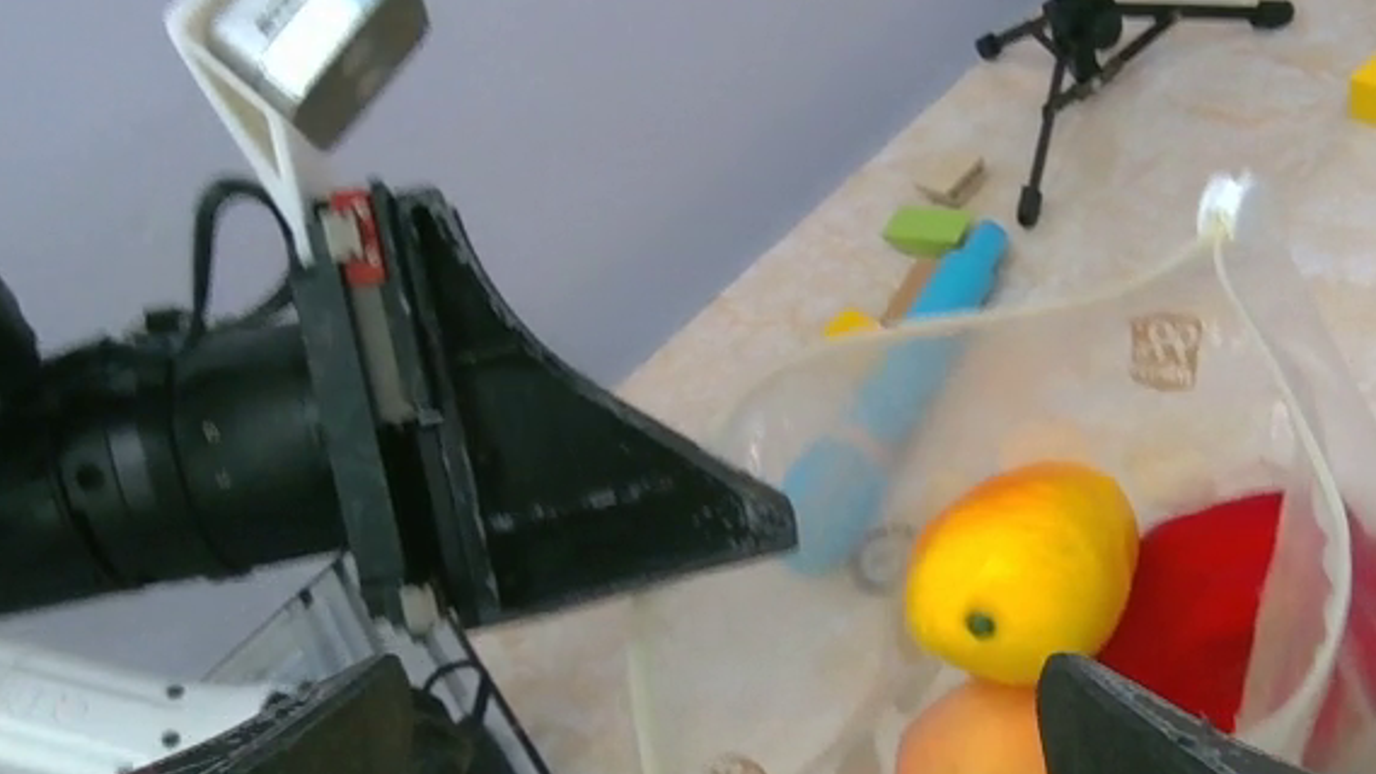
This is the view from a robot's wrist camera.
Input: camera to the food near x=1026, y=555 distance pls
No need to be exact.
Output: 25 cm
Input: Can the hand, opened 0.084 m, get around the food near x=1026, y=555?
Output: Yep
